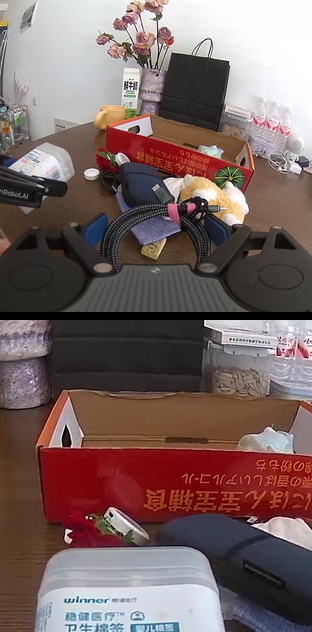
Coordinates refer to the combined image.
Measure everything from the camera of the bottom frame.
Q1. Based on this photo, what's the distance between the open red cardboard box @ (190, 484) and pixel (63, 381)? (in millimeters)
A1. ~439 mm

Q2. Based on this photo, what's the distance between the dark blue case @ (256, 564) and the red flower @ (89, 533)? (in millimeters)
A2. ~115 mm

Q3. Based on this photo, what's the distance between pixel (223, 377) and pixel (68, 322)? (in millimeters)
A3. ~280 mm

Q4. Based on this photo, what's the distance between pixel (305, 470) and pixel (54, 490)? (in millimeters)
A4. ~218 mm

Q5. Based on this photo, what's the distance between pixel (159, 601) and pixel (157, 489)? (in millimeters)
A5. ~229 mm

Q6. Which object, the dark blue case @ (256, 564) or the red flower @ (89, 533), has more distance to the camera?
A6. the red flower

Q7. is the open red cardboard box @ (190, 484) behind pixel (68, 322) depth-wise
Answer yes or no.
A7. no

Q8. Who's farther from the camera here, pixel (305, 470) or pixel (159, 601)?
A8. pixel (305, 470)

